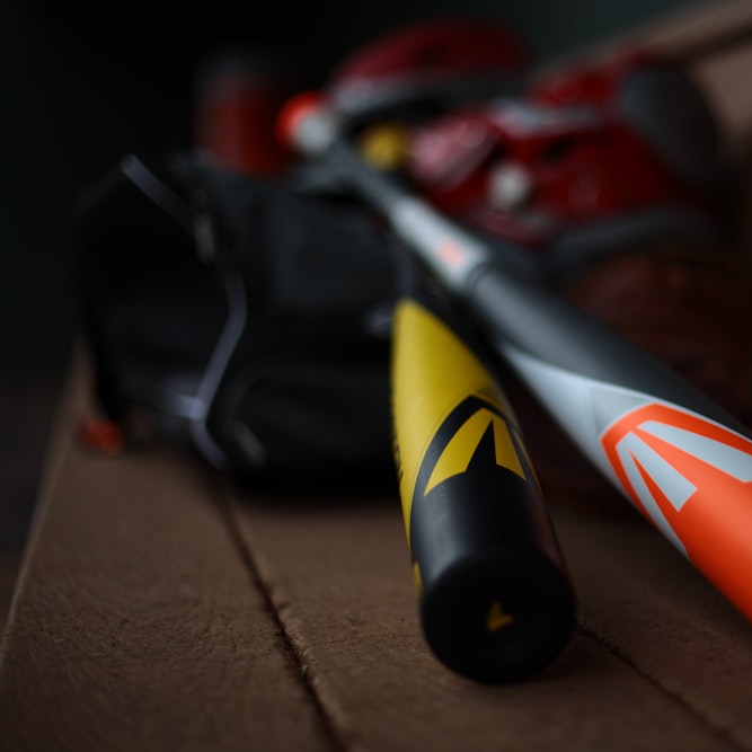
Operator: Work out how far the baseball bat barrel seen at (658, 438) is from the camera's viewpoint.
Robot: 71.7 cm.
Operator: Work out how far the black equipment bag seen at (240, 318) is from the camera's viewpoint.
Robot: 98.8 cm.
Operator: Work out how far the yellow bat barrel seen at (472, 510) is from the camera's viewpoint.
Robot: 64.3 cm.
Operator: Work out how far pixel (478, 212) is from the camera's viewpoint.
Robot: 116.1 cm.
